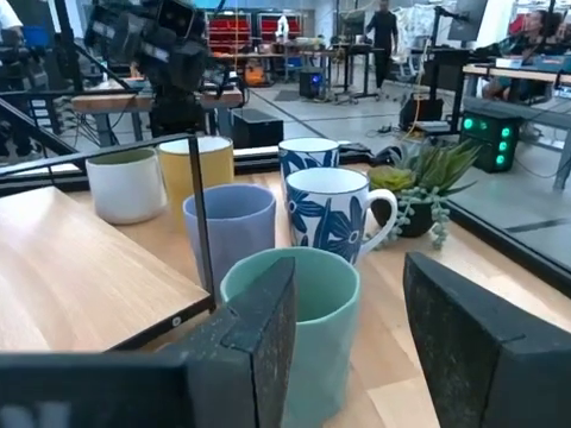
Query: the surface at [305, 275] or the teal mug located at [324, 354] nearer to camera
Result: The teal mug located at [324, 354].
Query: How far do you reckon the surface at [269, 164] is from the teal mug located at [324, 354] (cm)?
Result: 58.4 centimetres.
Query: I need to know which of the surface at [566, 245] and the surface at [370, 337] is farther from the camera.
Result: The surface at [566, 245].
